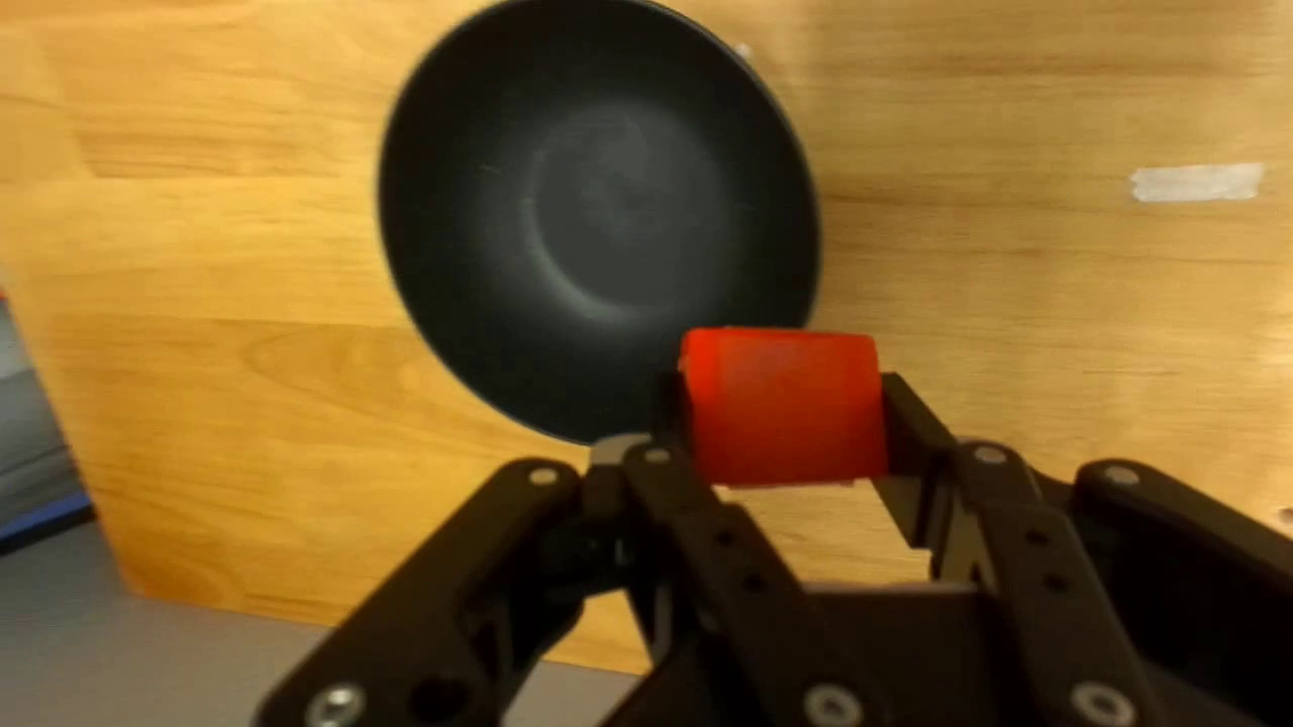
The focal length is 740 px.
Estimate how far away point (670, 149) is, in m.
0.319
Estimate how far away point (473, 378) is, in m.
0.310
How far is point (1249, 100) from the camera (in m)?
0.265
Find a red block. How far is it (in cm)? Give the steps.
Pixel: (788, 404)
Edges: (687, 409), (883, 403)
Size in pixels = √((883 − 687)² + (409 − 403)²) = 196 px
Physical size ≈ 4.2 cm
Depth = focal length × physical size / size in pixels = 740 × 4.2 / 196 = 15.9 cm
